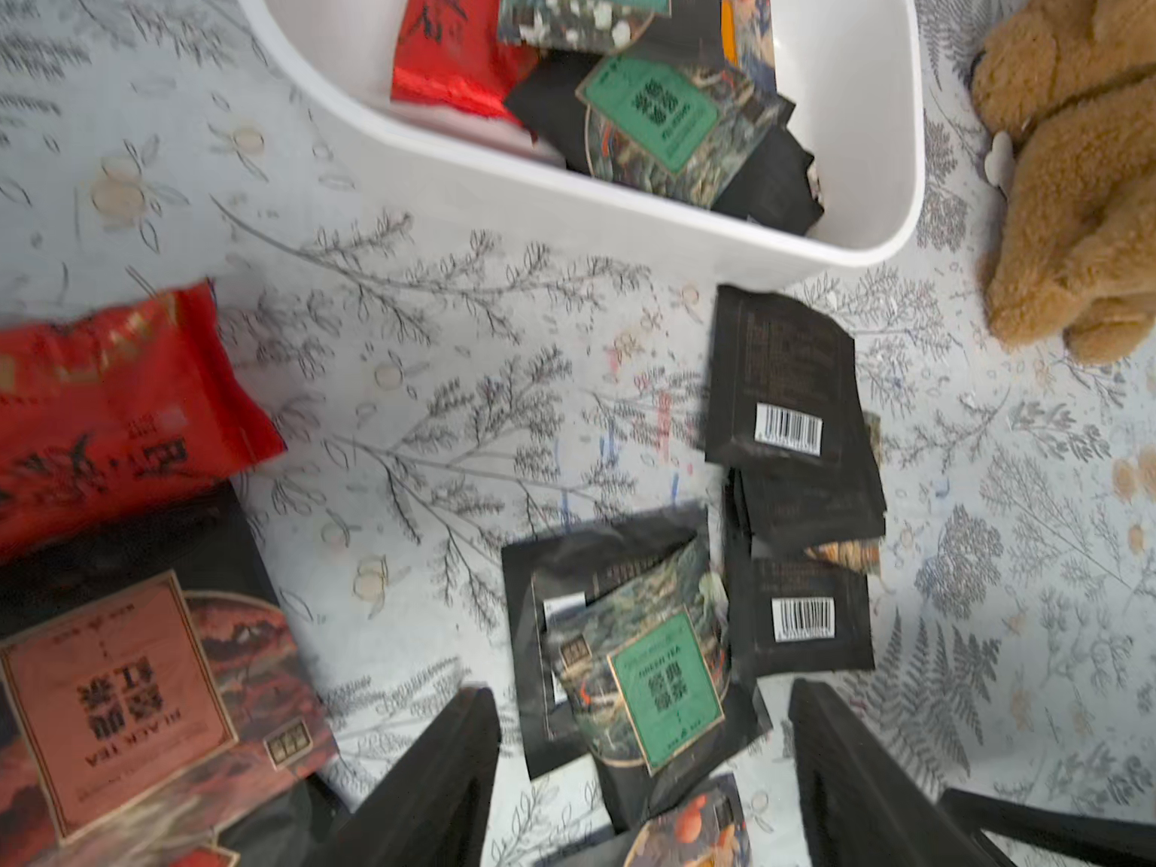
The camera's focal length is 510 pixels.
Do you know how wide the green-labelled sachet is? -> 3.8 cm
